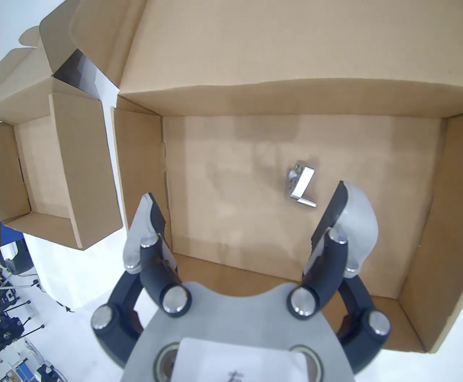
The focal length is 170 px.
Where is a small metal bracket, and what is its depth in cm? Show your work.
Pixel: (299, 177)
Opposite edges: (299, 161), (301, 203)
Apparent size = sqrt((301 - 299)^2 + (203 - 161)^2) = 42 px
Actual size: about 4.5 cm
Distance = focal length * actual size / apparent size = 170 * 4.5 / 42 = 18.2 cm
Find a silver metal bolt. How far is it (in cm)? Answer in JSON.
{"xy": [102, 317], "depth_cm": 6.2}
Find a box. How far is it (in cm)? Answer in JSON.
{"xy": [356, 89], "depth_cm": 12.1}
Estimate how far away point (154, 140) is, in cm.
21.0
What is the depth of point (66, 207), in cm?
32.0
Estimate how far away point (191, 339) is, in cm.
4.8
